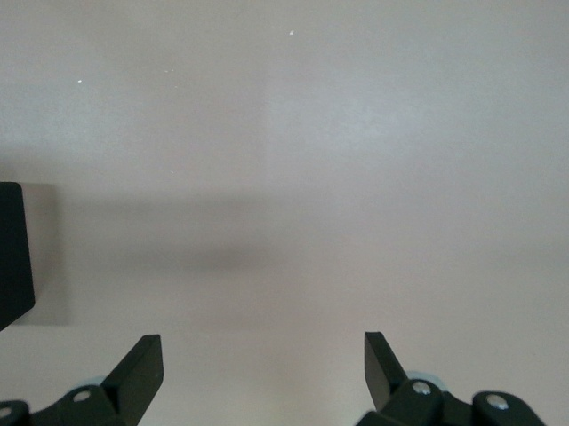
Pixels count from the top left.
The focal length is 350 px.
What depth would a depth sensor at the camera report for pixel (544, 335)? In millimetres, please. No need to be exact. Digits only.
580
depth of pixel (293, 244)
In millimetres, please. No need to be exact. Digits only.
569
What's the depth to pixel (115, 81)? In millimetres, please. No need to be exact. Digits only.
534
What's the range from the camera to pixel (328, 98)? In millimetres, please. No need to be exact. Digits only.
528
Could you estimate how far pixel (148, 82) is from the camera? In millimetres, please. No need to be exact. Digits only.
533
